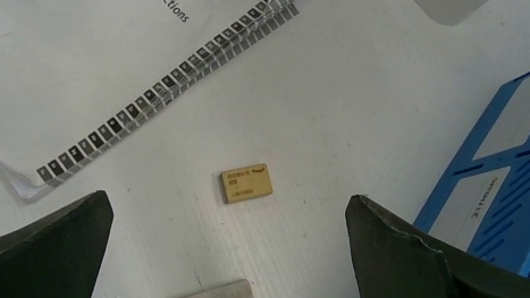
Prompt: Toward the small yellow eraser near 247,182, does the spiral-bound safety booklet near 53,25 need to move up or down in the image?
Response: down

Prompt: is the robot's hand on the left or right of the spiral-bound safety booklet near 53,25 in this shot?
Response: right

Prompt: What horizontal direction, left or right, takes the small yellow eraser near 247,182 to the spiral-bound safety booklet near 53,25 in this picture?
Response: left

